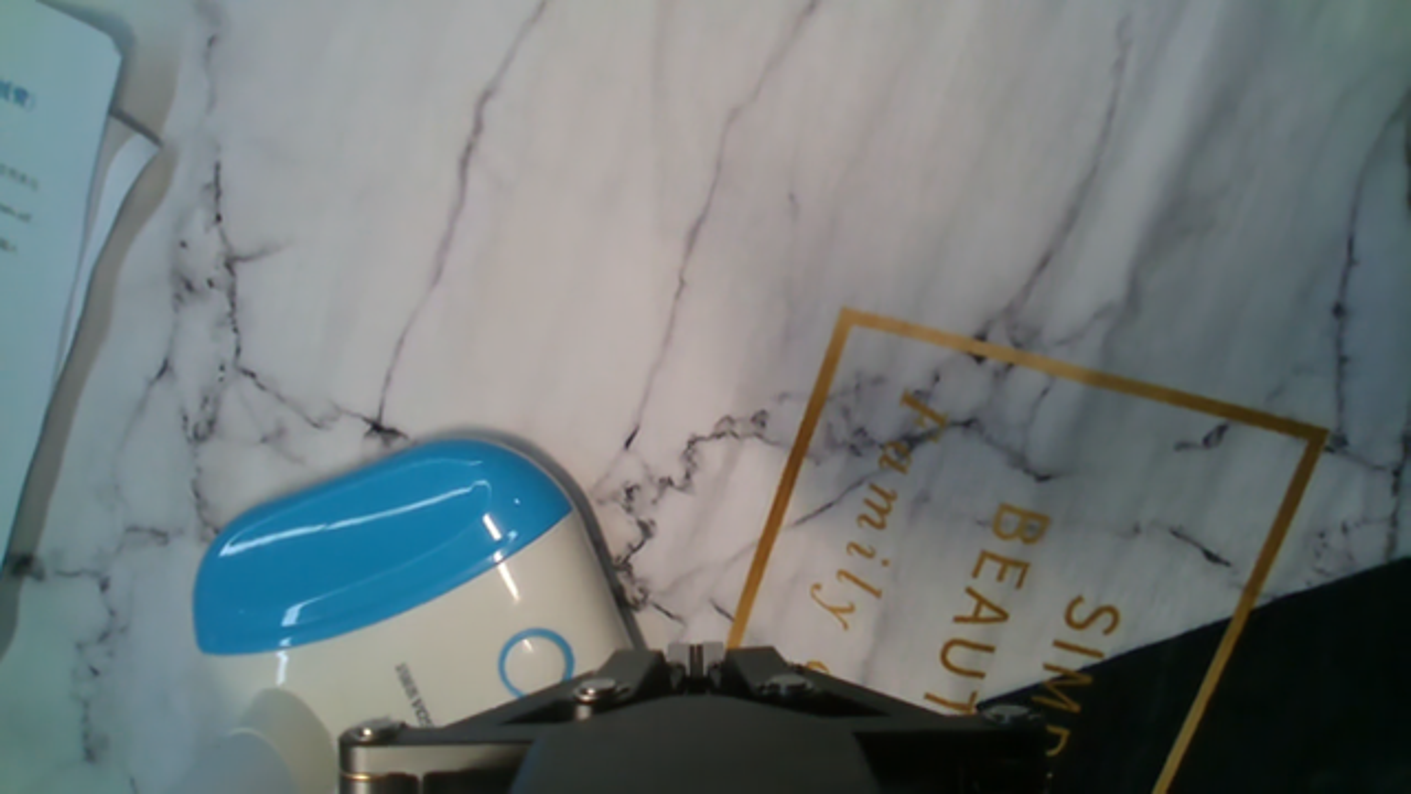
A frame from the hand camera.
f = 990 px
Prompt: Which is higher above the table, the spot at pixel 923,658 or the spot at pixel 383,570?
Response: It's the spot at pixel 383,570.

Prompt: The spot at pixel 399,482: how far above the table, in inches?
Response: Its height is 0.9 inches.

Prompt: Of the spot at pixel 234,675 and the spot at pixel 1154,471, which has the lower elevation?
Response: It's the spot at pixel 1154,471.

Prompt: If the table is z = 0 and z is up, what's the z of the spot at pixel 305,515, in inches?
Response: It's 1.0 inches up.

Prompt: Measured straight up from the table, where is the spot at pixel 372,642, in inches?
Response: Its height is 1.3 inches.

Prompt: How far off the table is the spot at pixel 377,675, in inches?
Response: Its height is 1.3 inches.

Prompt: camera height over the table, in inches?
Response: The camera is at 14.2 inches.

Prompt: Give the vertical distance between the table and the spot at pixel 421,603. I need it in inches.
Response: It's 1.3 inches up.

